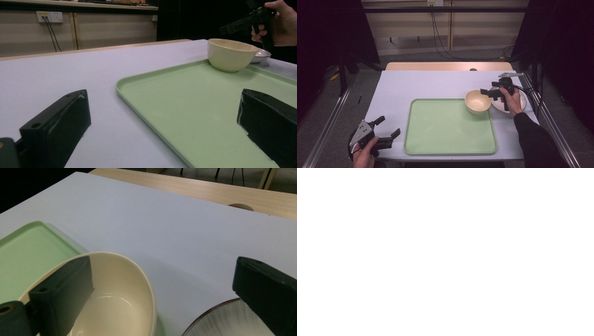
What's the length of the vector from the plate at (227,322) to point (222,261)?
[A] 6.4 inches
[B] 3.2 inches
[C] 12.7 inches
[B]

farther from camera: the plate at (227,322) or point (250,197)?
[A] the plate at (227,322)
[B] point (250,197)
[B]

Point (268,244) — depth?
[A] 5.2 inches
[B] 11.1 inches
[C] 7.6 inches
[C]

